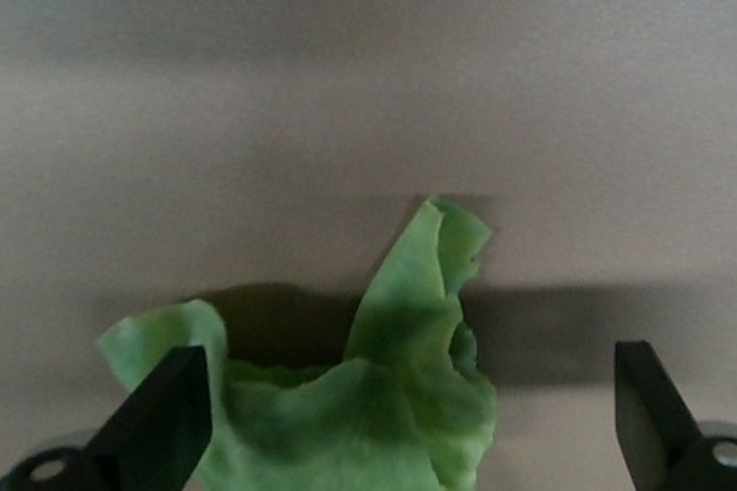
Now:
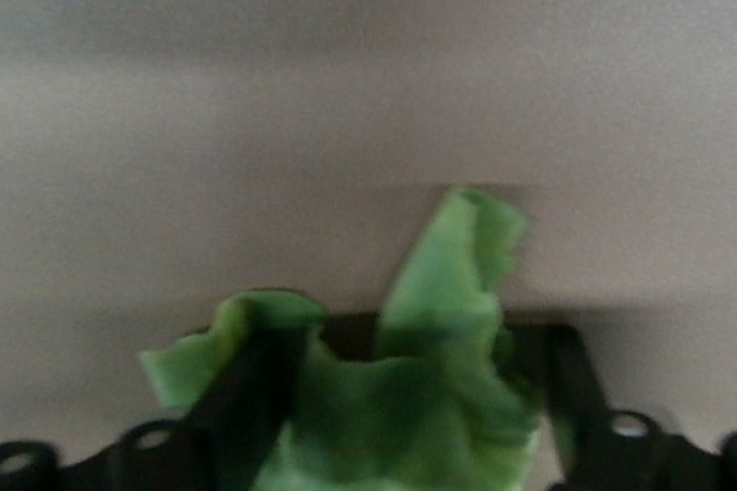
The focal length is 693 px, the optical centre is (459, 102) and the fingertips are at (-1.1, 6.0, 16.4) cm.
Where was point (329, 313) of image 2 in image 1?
[320, 299]
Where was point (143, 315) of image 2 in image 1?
[144, 299]
